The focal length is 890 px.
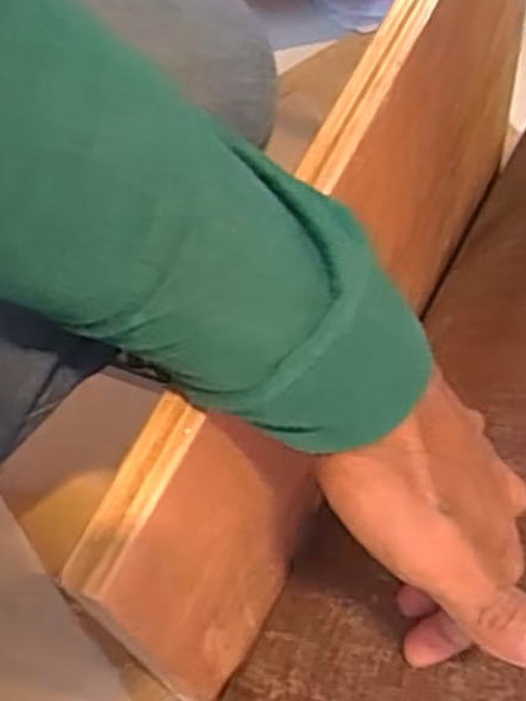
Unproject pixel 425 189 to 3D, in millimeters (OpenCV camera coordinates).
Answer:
(94, -94, 531)

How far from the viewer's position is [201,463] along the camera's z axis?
33.3 cm

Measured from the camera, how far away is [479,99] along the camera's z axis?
578 millimetres

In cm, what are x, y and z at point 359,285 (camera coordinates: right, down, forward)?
(3.2, -2.1, 29.9)

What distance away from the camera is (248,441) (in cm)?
38.1

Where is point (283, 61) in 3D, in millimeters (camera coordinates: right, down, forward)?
(18, -261, 815)

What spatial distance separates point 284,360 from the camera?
292 millimetres

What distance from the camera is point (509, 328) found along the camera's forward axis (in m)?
0.504

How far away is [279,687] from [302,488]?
103 mm

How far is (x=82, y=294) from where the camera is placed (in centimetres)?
26.3

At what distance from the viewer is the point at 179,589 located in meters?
0.357

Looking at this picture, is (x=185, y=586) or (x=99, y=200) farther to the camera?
(x=185, y=586)

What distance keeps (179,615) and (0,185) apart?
206mm

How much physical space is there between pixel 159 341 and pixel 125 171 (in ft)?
0.196

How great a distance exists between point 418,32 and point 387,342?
0.573 feet

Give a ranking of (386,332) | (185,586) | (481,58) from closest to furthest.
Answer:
(386,332) < (185,586) < (481,58)

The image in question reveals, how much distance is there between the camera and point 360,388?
0.306 meters

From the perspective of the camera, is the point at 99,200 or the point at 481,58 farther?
the point at 481,58

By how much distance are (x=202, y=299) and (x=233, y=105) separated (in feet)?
0.324

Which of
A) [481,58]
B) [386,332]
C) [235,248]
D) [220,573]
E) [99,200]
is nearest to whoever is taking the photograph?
[99,200]

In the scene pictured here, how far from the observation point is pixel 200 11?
1.055 feet

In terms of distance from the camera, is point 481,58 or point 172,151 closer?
point 172,151

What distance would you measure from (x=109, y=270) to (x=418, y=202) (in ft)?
1.022
